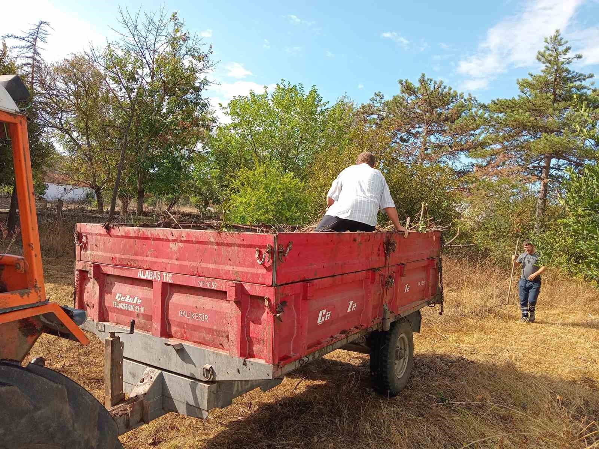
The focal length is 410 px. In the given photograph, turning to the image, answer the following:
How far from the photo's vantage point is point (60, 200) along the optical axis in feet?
42.8

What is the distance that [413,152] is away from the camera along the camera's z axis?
23500 mm

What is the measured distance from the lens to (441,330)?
747 centimetres

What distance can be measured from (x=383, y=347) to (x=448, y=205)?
8839mm

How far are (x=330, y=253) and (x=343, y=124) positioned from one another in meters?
20.7

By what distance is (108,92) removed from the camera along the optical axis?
554 inches

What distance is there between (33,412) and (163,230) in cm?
134

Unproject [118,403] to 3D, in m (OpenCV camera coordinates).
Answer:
(-1.16, 1.14, 2.62)

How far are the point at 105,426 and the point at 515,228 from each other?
1361 centimetres

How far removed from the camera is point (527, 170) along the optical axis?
16.7 metres

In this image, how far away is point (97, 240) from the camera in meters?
3.33

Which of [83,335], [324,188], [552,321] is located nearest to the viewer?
[83,335]

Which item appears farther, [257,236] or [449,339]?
[449,339]

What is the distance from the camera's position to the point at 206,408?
2.58 metres

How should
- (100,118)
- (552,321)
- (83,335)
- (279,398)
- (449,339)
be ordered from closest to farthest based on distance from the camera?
(83,335) → (279,398) → (449,339) → (552,321) → (100,118)

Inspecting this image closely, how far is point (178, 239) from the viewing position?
2.84m

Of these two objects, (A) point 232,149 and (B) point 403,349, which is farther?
(A) point 232,149

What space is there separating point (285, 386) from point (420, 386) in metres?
1.62

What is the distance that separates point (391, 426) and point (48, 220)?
13022 millimetres

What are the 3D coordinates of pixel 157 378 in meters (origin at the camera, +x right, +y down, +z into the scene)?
(-0.96, 1.04, 2.77)

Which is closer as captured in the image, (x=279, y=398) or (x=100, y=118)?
(x=279, y=398)

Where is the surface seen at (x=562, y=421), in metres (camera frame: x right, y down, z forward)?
(2.67, 2.00, 4.16)

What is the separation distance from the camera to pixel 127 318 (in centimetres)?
315
